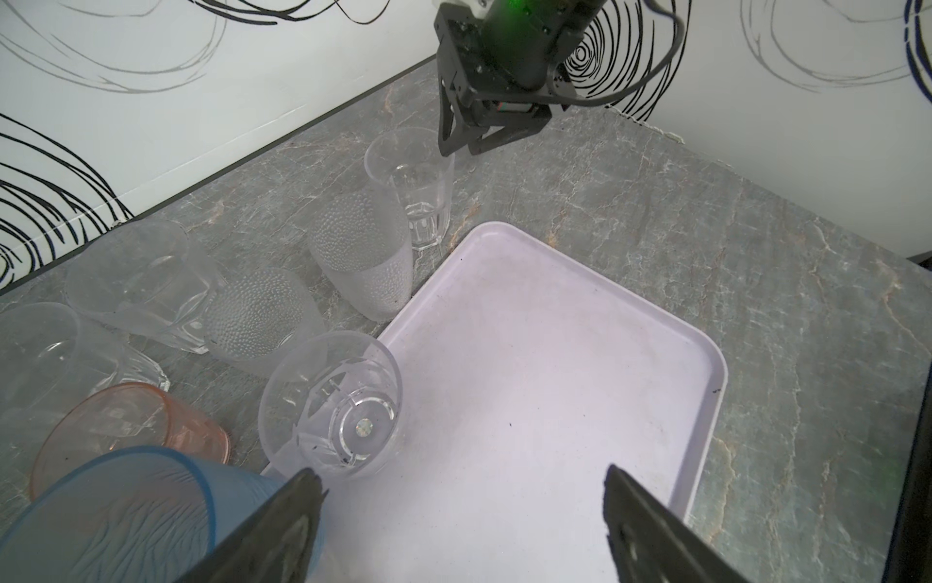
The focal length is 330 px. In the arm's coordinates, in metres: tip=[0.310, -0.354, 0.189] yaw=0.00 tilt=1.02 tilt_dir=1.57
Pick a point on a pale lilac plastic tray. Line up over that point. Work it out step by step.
Pale lilac plastic tray: at (558, 379)
Spot straight below the gripper: (461, 504)
Error right in the image ≈ 0.087 m
Error up in the image ≈ 0.089 m
Image right, in the arm's axes = (cos(yaw), sin(yaw)) = (cos(0.00), sin(0.00)) = (1.000, 0.000)
Image up, in the arm's axes = (-sin(yaw), cos(yaw)) = (0.000, 1.000)
Move = error right × image right + error up × image up = 0.087 × (1.000, 0.000) + 0.089 × (0.000, 1.000) = (0.087, 0.089) m
New position = tip + move = (0.310, -0.354) + (0.087, 0.089) = (0.397, -0.265) m
Distance to move = √(0.087² + 0.089²) = 0.124 m
Lined up before moving (within 0.02 m)? 0.124 ≥ 0.02, so no
